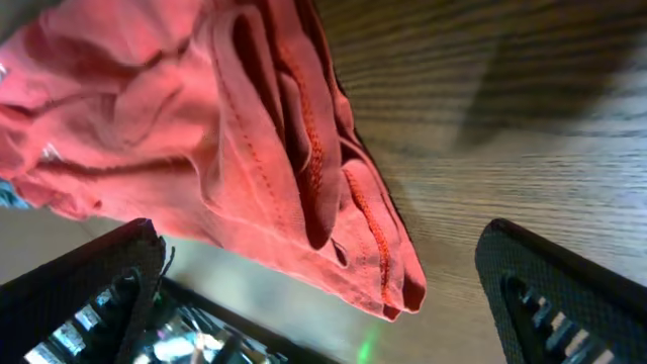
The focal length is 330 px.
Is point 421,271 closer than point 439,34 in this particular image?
No

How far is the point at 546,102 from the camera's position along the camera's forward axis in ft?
0.277

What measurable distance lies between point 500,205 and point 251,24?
0.102 m

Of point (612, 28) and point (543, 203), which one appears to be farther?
point (543, 203)

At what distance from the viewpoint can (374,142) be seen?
4.97 inches

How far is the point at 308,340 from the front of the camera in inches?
14.37

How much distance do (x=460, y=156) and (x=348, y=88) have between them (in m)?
0.045

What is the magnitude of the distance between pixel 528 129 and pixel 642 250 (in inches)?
1.99

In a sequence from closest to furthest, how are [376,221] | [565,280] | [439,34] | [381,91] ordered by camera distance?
[565,280]
[439,34]
[381,91]
[376,221]

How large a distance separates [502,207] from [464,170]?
19 mm

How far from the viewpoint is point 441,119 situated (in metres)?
0.105

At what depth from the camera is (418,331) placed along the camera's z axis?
8.13 inches

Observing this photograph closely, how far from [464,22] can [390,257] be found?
101 mm

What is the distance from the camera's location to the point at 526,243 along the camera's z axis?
0.258ft

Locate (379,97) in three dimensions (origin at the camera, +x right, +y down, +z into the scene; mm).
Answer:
(20, -28, 112)

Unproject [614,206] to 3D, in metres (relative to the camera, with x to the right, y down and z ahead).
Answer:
(0.084, 0.007, 0.093)

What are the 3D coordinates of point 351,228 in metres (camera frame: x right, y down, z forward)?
(0.014, 0.022, 0.150)

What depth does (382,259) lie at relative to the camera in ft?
0.504

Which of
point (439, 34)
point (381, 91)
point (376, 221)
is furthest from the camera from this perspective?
point (376, 221)

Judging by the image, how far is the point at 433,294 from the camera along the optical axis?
171 millimetres

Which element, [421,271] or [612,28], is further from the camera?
[421,271]

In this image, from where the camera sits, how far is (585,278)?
6.4cm

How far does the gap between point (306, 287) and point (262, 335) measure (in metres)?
0.280
